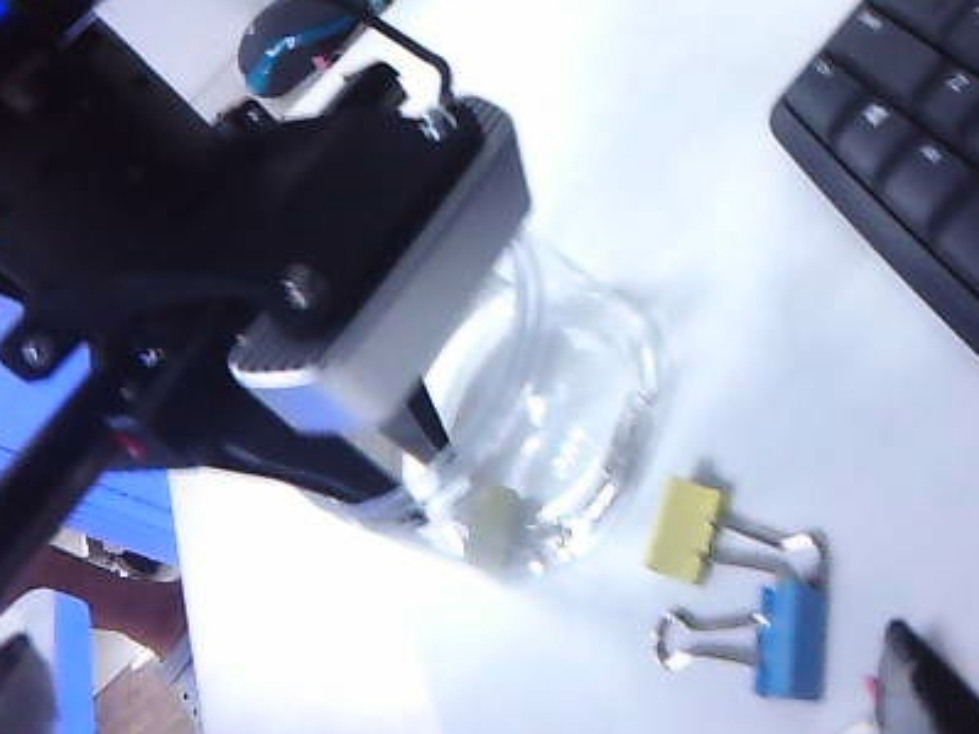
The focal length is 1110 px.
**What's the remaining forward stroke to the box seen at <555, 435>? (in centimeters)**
about 20.5 cm

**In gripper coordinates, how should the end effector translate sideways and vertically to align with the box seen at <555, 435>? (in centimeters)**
0.1 cm to the left and 16.8 cm down

